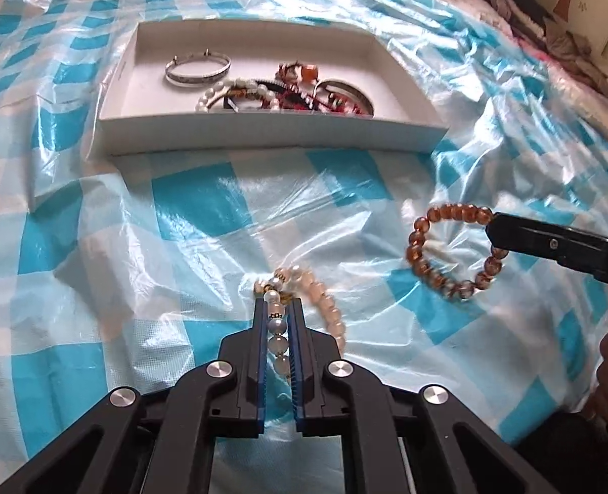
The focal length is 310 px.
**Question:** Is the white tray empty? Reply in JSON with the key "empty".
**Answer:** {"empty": false}

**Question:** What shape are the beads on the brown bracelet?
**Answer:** Small and round

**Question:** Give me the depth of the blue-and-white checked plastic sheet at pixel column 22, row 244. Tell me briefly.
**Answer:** Approximately 14 cm.

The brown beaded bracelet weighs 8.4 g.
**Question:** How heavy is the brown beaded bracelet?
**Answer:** 8.4 g

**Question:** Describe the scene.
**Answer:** A black gripper reaches over a shiny, crumpled blue and white checked sheet, with a pale beaded bracelet between its jaws. Another black tool at the right is by a brown beaded bracelet. Behind them is a white tray holding bangles and other bracelets.

